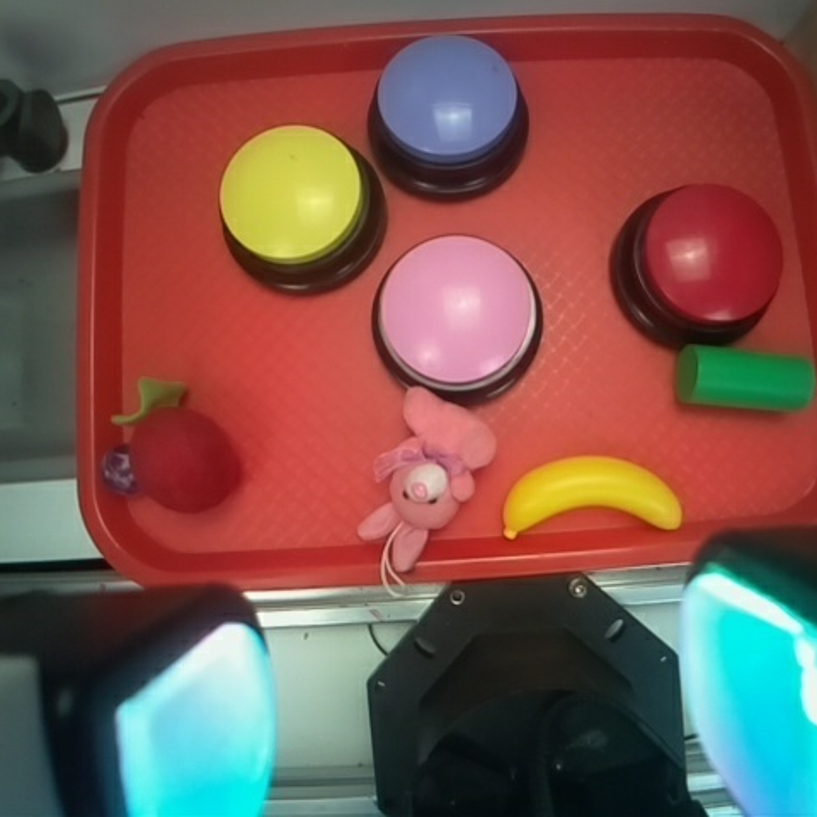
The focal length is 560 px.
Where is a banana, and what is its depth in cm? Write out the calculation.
Location: (560, 485)
Opposite edges: (506, 500), (670, 489)
Apparent size = sqrt((670 - 506)^2 + (500 - 489)^2) = 164 px
Actual size: about 8.6 cm
Depth = focal length * actual size / apparent size = 560 * 8.6 / 164 = 29.4 cm
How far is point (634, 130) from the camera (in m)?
0.325
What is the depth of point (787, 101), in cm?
32.6
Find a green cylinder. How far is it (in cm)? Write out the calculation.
Location: (734, 378)
Opposite edges: (676, 372), (815, 385)
Apparent size = sqrt((815 - 676)^2 + (385 - 372)^2) = 140 px
Actual size: about 7.6 cm
Depth = focal length * actual size / apparent size = 560 * 7.6 / 140 = 30.4 cm
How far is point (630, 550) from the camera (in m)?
0.298
